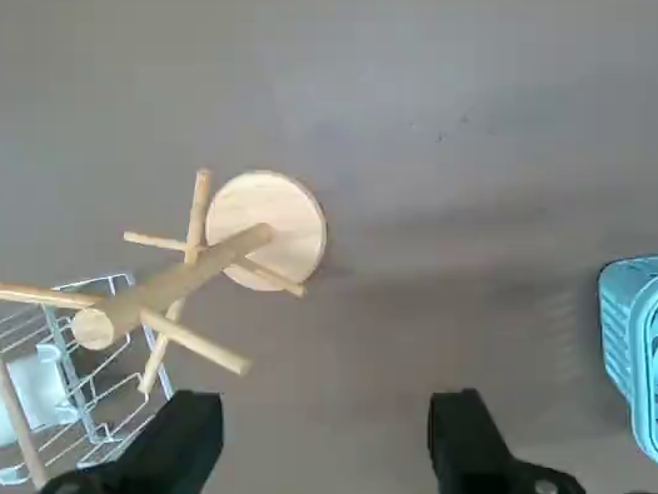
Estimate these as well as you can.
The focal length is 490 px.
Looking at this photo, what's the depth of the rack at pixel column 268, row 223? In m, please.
0.591 m or so.
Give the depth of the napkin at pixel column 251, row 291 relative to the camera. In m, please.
I can't spot any napkin.
